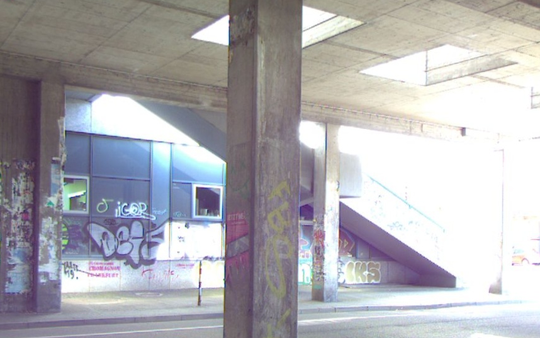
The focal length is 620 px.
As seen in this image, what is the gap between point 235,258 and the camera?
17.3 feet

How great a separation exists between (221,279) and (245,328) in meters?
0.55

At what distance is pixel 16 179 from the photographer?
12097 millimetres

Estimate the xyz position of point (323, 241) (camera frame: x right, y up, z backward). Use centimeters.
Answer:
(136, -179, -1588)

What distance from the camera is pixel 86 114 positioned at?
53.9ft

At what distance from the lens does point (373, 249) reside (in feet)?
71.1

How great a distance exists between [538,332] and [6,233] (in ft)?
32.0

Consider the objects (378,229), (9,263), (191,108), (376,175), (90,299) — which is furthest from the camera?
(376,175)

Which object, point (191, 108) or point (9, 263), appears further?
point (191, 108)

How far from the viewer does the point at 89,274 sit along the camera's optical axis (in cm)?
1613

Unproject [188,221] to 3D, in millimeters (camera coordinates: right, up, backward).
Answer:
(-2356, -1468, -17793)

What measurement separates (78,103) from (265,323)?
12.6 metres

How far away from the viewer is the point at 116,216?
658 inches

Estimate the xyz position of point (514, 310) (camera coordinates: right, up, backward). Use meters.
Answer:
(5.45, -3.03, -13.74)

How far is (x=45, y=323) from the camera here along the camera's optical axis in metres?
10.6

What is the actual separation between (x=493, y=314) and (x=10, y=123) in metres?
10.5

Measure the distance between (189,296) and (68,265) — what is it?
141 inches

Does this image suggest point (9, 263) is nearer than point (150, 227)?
Yes

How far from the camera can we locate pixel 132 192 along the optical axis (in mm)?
17015

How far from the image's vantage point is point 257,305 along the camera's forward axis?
5.19 meters

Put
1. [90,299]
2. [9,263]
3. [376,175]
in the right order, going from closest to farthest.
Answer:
[9,263]
[90,299]
[376,175]

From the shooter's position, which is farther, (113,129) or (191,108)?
(113,129)

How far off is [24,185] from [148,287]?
5.49 m
